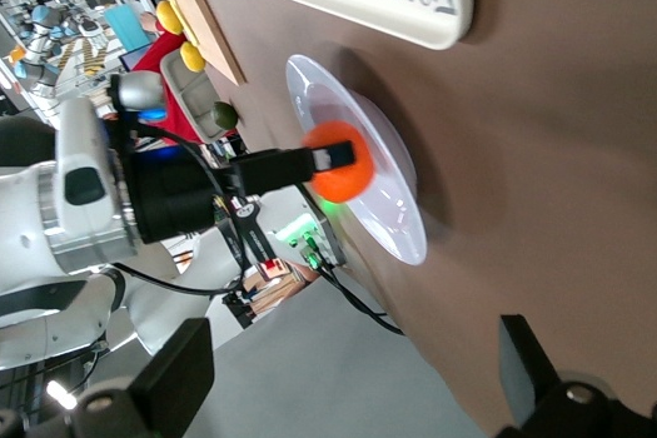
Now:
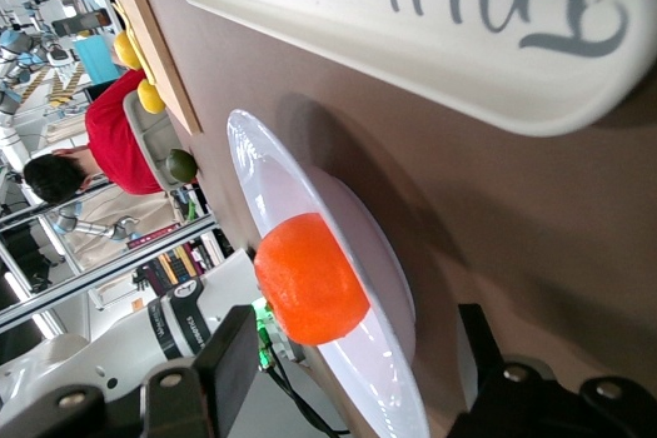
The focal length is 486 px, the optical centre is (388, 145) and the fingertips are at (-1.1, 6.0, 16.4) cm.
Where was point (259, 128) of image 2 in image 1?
[313, 64]
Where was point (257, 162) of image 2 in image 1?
[308, 89]
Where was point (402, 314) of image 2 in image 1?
[407, 171]
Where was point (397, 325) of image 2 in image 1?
[404, 174]
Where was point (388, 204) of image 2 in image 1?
[394, 105]
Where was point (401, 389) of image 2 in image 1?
[409, 222]
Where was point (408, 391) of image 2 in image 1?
[414, 220]
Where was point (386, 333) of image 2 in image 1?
[398, 182]
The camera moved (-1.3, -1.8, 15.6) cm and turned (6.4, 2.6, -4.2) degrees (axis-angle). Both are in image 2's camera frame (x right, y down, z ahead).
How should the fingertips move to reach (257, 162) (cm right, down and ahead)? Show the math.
Same point in image 1: (308, 89)
Lens distortion: small
Without the rotation = (308, 89) rotated by (-6.4, -2.6, 4.2) degrees = (288, 137)
Parallax in x = 288 - 257 = 31 px
Pixels from centre = 288 - 388 = -100 px
Depth = (focal length · move right - pixels from centre · move ahead) / parallax = (486 · (-1.3) - (-100) · 15.6) / 31 = (-631.8 - (-1560)) / 31 = 928.2 / 31 = 29.9 cm
Right of the camera = (x - centre x) · depth / focal length = (257 - 388) · 29.9 / 486 = -8.1 cm
Down from the camera = (y - centre y) · depth / focal length = (162 - 145) · 29.9 / 486 = 1.0 cm
Offset = (right, down, depth) - fingertips = (-8.1, 1.0, 29.9) - (-1.1, 6.0, 16.4) = (-7.0, -5.0, 13.5) cm
Would the fingertips close on that exact spot? no
